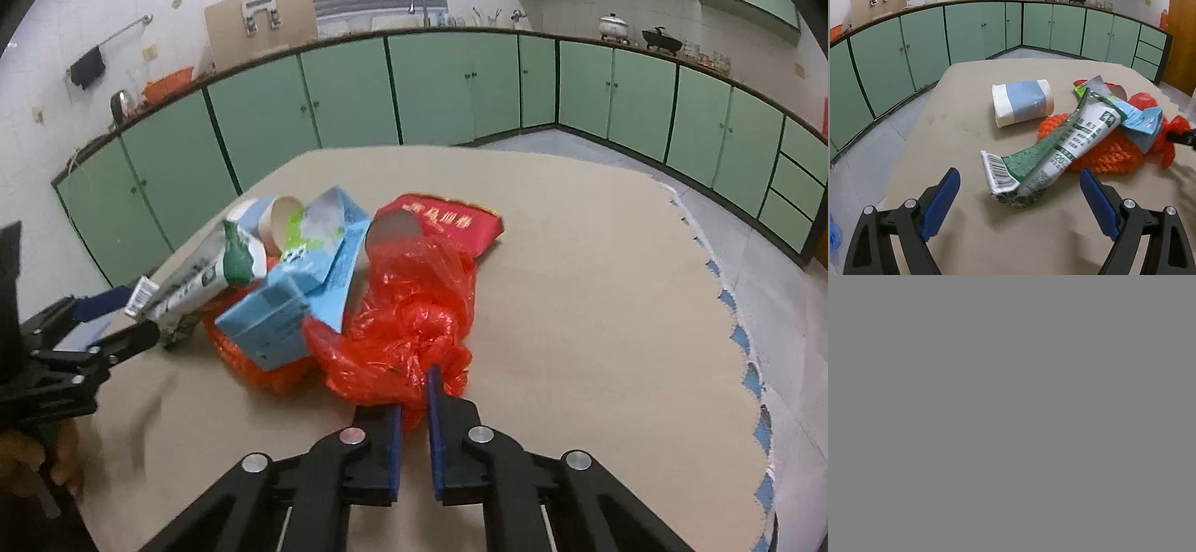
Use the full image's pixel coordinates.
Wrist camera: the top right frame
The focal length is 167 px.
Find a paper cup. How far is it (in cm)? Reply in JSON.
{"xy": [1023, 103], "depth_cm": 19.7}
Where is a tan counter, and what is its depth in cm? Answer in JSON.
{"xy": [965, 122], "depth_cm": 22.1}
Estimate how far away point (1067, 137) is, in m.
0.132
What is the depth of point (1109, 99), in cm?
18.1
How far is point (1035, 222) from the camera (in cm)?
12.3
